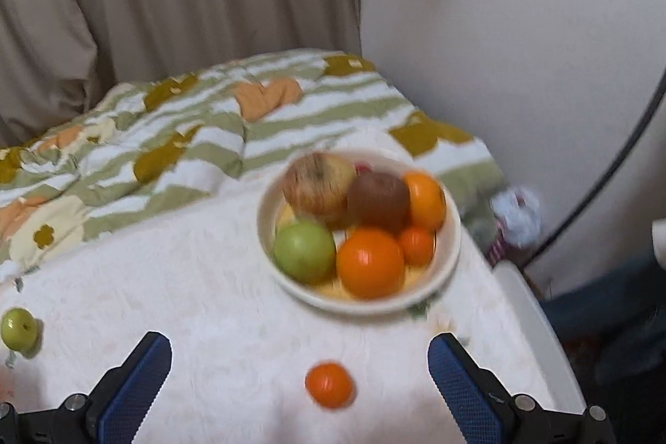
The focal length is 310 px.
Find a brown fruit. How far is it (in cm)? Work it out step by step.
Pixel: (378, 201)
Opposite edges: (346, 192), (409, 207)
Span in the image = √((409 − 346)² + (207 − 192)²) = 65 px
Actual span ≈ 5.4 cm
Distance = focal length × actual span / span in the image = 310 × 5.4 / 65 = 25.8 cm
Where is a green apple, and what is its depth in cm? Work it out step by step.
Pixel: (304, 251)
Opposite edges: (273, 241), (335, 262)
Span in the image = √((335 − 273)² + (262 − 241)²) = 65 px
Actual span ≈ 5.3 cm
Distance = focal length × actual span / span in the image = 310 × 5.3 / 65 = 25.3 cm
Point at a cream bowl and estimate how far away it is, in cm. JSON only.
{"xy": [449, 254], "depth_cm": 24.6}
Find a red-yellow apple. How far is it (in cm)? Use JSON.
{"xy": [318, 190], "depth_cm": 26.7}
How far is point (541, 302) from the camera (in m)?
0.498
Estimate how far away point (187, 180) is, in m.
0.562
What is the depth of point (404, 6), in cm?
74.7
